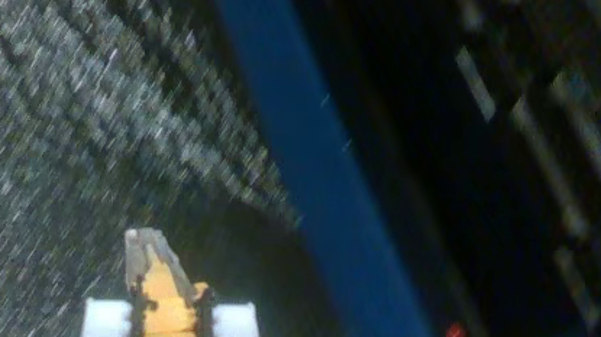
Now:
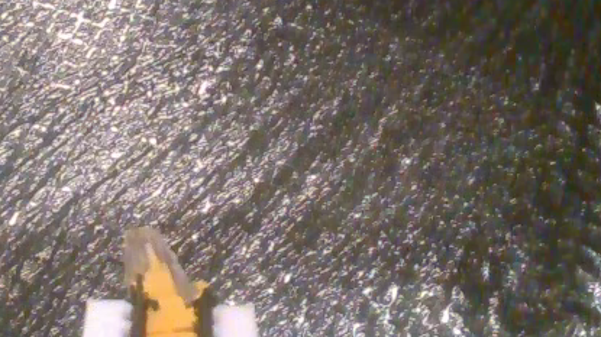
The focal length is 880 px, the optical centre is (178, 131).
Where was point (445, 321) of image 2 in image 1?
out of view
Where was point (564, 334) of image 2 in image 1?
out of view
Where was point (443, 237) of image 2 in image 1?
out of view
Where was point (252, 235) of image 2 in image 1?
out of view
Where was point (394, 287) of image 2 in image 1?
out of view
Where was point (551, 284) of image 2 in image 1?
out of view
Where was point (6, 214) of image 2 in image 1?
out of view
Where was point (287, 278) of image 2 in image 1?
out of view
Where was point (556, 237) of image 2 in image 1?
out of view
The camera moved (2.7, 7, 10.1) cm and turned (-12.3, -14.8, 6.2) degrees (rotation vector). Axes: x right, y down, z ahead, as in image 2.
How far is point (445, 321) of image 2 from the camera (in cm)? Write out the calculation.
Match in image 1: out of view, so can't triangulate
Depth ≈ 31.2 cm
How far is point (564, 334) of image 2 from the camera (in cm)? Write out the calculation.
Match in image 1: out of view, so can't triangulate
Depth ≈ 31.2 cm
